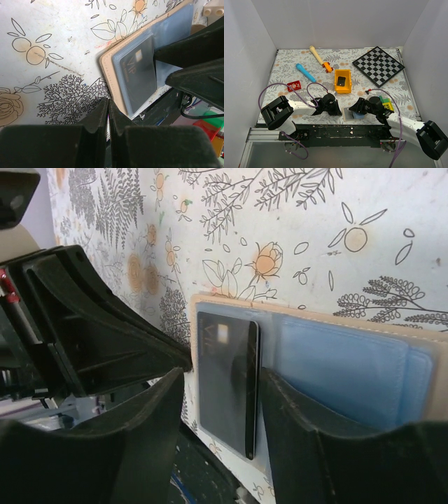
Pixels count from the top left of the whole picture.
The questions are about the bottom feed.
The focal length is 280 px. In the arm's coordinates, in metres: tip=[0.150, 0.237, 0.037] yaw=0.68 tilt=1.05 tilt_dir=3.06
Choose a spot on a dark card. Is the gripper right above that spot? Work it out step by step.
Dark card: pixel (228, 378)
Going straight down, the gripper lands at: (243, 369)
Offset right in the picture ≈ -0.014 m
Offset up in the picture ≈ -0.009 m
Picture right, in the arm's axes = (cos(yaw), sin(yaw)) = (cos(0.68), sin(0.68)) = (0.778, 0.629)
Picture up, in the arm's axes = (-sin(yaw), cos(yaw)) = (-0.629, 0.778)
Move = offset right × picture right + offset up × picture up = -0.014 × (0.778, 0.629) + (-0.009) × (-0.629, 0.778) = (-0.005, -0.016) m
New position = tip + move = (0.150, 0.237) + (-0.005, -0.016) = (0.145, 0.221) m
Length of the move = √((-0.005)² + (-0.016)²) = 0.017 m
Lined up (within 0.02 m)? 0.017 < 0.02, so yes
